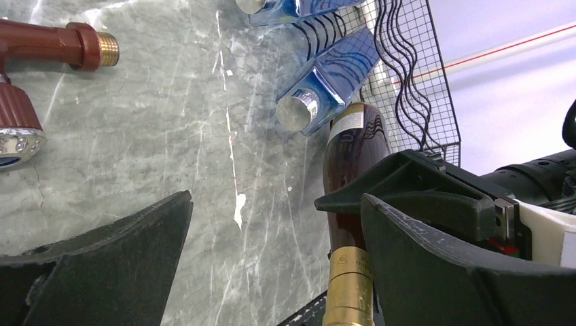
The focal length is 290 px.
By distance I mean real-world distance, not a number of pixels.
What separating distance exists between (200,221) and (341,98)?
0.564 ft

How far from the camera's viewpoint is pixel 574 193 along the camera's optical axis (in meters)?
0.177

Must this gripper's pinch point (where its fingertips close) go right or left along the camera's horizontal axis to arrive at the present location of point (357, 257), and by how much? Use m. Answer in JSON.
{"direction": "right", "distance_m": 0.052}

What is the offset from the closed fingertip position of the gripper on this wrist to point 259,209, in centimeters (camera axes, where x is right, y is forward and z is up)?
(-2.2, 14.7, -2.8)

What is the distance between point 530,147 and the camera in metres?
0.653

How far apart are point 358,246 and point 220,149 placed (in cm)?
14.5

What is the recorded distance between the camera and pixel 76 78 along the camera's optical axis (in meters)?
0.181

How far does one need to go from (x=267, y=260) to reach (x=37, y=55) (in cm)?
23.8

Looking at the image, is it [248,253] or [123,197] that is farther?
[248,253]

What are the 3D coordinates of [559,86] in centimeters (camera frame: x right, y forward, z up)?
(58.5, 62.4, 16.8)

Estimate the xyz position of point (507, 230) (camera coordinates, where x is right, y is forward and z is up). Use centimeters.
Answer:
(11.6, 15.3, -3.5)

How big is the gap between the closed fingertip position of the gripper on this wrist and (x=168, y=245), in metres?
0.054

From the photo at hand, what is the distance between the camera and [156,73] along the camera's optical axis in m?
0.226

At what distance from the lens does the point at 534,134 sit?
0.647 m

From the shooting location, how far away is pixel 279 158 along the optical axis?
33.5 cm

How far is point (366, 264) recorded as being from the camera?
0.191m

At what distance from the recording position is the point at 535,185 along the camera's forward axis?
18.2 centimetres

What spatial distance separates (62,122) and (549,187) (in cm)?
29.8

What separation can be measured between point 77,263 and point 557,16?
0.907 m

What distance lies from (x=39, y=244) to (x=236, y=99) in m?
0.193

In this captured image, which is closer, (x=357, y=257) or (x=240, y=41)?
(x=357, y=257)

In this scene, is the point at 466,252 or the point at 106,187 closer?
the point at 466,252

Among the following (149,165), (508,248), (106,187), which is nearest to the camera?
(508,248)

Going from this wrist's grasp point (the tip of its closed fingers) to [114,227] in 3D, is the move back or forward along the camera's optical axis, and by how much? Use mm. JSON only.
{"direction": "back", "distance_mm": 54}

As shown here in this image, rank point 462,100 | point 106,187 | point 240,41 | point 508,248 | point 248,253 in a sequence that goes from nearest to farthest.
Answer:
point 508,248 → point 106,187 → point 248,253 → point 240,41 → point 462,100

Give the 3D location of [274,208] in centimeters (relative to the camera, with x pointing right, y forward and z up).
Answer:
(-1.4, 31.4, -4.7)

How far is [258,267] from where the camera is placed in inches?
11.14
